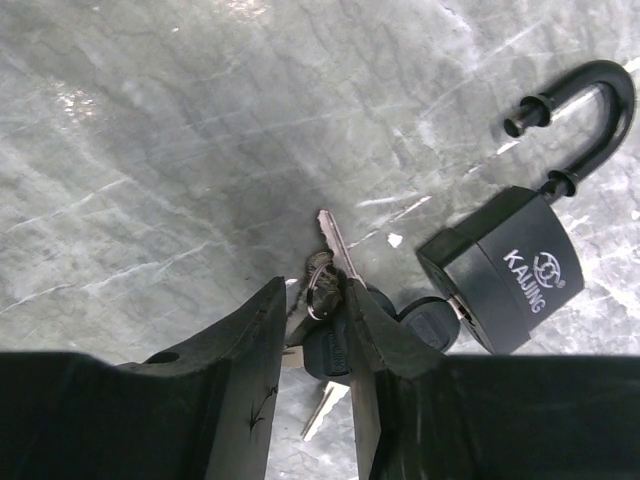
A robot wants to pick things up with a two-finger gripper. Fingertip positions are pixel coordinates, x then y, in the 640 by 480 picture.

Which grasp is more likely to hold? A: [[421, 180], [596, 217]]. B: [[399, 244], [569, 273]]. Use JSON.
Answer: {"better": "B", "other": "slips"}

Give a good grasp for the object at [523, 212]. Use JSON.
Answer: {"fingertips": [[447, 350], [579, 237]]}

